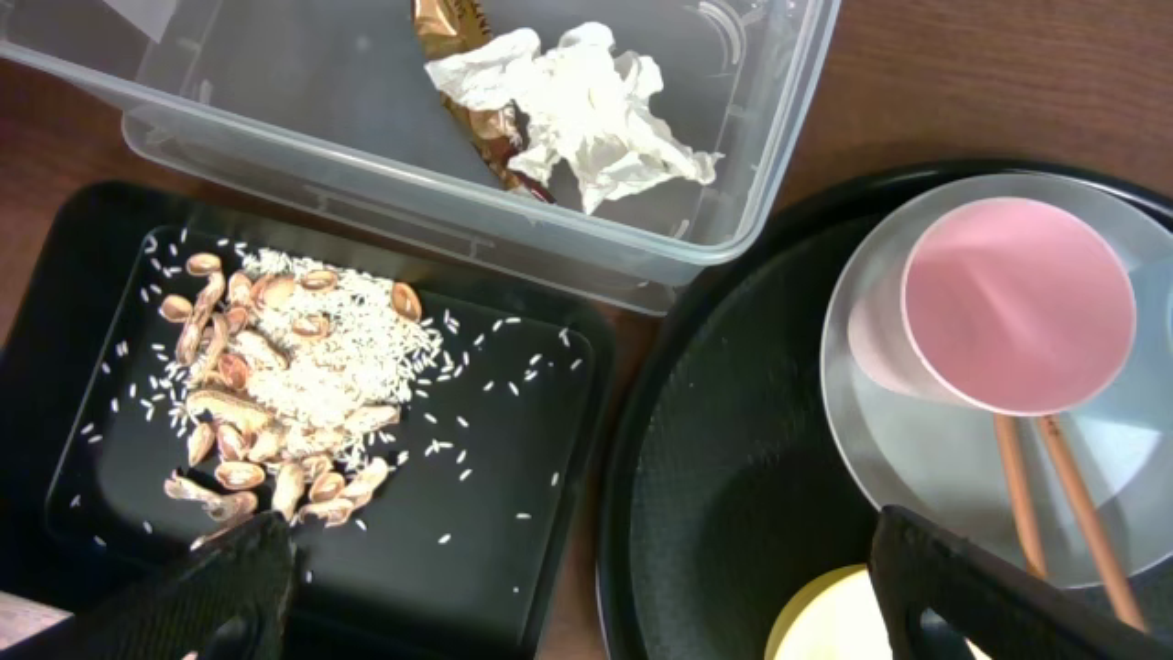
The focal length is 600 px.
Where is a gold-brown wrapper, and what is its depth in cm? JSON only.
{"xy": [490, 129], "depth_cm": 28.6}
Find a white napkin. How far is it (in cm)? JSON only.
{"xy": [580, 90], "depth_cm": 26.9}
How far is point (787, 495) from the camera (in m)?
0.284
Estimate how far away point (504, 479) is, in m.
0.291
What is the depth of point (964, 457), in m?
0.282
